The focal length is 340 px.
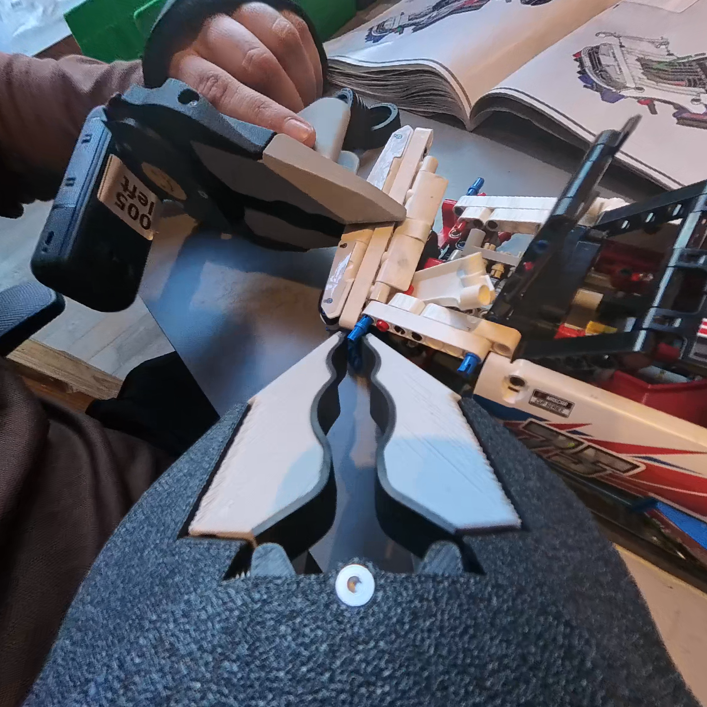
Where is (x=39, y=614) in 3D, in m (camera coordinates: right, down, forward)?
(-0.152, 0.127, 0.158)

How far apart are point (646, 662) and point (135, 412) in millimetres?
397

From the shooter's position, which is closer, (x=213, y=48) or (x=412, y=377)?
(x=412, y=377)

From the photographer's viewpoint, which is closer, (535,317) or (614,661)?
(614,661)

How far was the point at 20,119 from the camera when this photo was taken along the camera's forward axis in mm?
257

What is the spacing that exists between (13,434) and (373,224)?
0.236 m

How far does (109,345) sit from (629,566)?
1.620 m

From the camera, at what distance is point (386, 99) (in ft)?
1.061

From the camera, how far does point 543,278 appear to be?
124mm

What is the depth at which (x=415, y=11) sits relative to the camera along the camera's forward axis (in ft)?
1.237

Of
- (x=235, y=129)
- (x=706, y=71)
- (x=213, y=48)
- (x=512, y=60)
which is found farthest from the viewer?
(x=512, y=60)

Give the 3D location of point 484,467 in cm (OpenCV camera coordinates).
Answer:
(3.0, 2.6, 7.4)

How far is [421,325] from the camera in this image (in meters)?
0.132

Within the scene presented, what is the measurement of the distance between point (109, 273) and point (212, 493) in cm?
17.1

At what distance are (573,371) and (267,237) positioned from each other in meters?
0.181

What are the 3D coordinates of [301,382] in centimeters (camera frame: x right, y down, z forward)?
(-1.6, 0.9, 10.4)

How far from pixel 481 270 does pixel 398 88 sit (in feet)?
0.887

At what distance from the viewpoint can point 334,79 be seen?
367 millimetres

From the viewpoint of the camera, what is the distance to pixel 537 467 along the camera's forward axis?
0.244 feet

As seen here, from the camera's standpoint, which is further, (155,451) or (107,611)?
(155,451)

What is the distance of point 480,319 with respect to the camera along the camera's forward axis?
0.413 feet

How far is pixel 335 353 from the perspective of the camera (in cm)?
12.0

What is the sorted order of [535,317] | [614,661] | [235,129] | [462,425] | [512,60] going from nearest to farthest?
[614,661] < [462,425] < [535,317] < [235,129] < [512,60]
